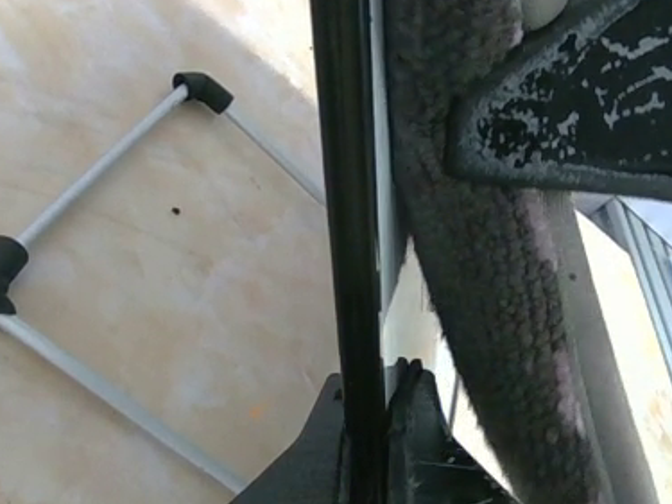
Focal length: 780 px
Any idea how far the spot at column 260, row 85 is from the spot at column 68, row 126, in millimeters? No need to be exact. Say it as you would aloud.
One hundred twenty millimetres
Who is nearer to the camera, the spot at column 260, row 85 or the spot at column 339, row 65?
The spot at column 339, row 65
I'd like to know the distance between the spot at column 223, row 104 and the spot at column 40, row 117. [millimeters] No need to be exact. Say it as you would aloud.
Eighty-eight millimetres
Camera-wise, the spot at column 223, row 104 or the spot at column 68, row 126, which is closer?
The spot at column 68, row 126
